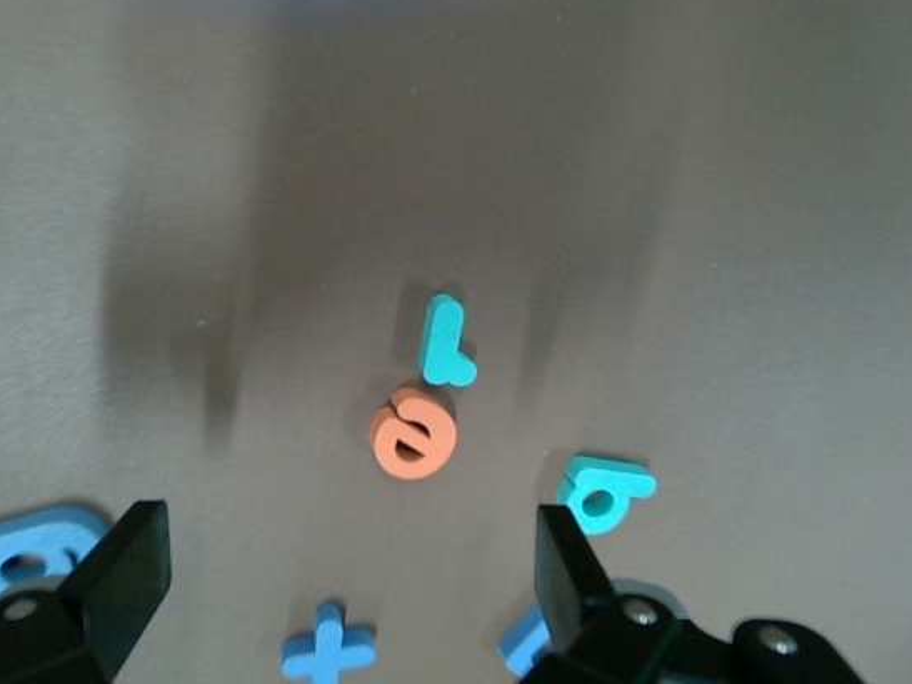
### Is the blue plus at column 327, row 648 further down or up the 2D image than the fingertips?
The blue plus at column 327, row 648 is further down in the 2D image.

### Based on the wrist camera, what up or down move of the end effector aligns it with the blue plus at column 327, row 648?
6.1 cm down in the wrist view.

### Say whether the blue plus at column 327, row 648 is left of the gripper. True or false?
True

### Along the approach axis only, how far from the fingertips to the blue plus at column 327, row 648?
Still 3.5 cm.

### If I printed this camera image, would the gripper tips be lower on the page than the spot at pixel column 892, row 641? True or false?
False.

